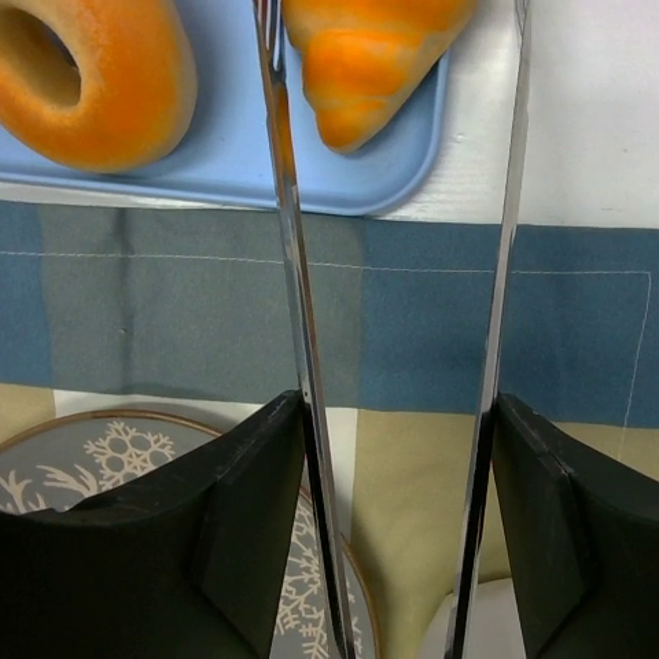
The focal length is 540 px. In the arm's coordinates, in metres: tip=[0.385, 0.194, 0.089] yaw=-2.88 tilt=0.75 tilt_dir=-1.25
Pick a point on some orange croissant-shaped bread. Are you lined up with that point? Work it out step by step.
Orange croissant-shaped bread: at (368, 51)
Going straight down, the gripper lands at: (409, 355)
Offset right in the picture ≈ -0.012 m
Offset up in the picture ≈ 0.110 m
Picture right, in the arm's axes = (cos(yaw), sin(yaw)) = (cos(-2.88), sin(-2.88)) = (-0.966, -0.259)
Picture up, in the arm's axes = (-sin(yaw), cos(yaw)) = (0.259, -0.966)
Move = offset right × picture right + offset up × picture up = -0.012 × (-0.966, -0.259) + 0.110 × (0.259, -0.966) = (0.040, -0.103) m
New position = tip + move = (0.385, 0.194) + (0.040, -0.103) = (0.425, 0.091) m
Distance to move = √(0.040² + (-0.103)²) = 0.110 m
Lined up (within 0.02 m)? 0.110 ≥ 0.02, so no
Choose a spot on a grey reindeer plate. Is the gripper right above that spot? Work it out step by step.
Grey reindeer plate: at (78, 456)
Going straight down, the gripper lands at: (409, 355)
Offset right in the picture ≈ -0.143 m
Offset up in the picture ≈ -0.044 m
Picture right, in the arm's axes = (cos(yaw), sin(yaw)) = (cos(-2.88), sin(-2.88)) = (-0.966, -0.259)
Picture up, in the arm's axes = (-sin(yaw), cos(yaw)) = (0.259, -0.966)
Move = offset right × picture right + offset up × picture up = -0.143 × (-0.966, -0.259) + (-0.044) × (0.259, -0.966) = (0.127, 0.080) m
New position = tip + move = (0.385, 0.194) + (0.127, 0.080) = (0.512, 0.274) m
Distance to move = √(0.127² + 0.080²) = 0.150 m
Lined up (within 0.02 m)? 0.150 ≥ 0.02, so no
